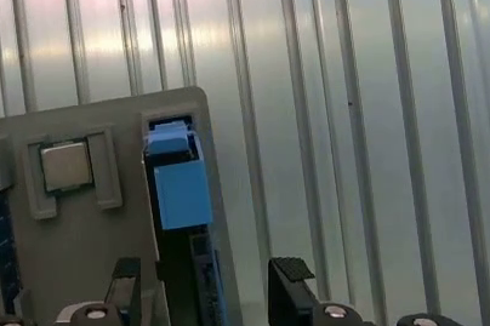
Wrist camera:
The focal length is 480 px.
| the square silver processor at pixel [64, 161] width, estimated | 32 mm |
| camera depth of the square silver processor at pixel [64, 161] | 340 mm |
